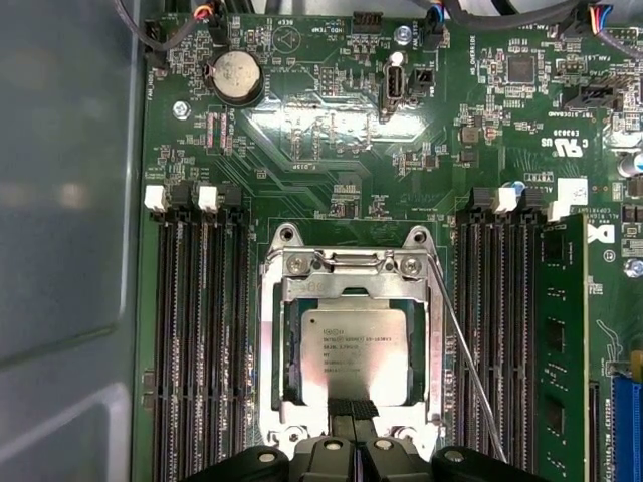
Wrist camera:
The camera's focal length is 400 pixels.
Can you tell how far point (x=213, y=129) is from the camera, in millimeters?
~169 mm.

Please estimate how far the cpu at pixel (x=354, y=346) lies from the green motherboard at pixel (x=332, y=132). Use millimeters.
~90 mm.

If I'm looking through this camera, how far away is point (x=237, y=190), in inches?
~5.9 in.

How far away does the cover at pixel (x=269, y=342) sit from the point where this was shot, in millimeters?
~164 mm.

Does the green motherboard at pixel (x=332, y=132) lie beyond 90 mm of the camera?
Yes.

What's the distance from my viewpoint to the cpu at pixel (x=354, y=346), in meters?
~0.158 m.

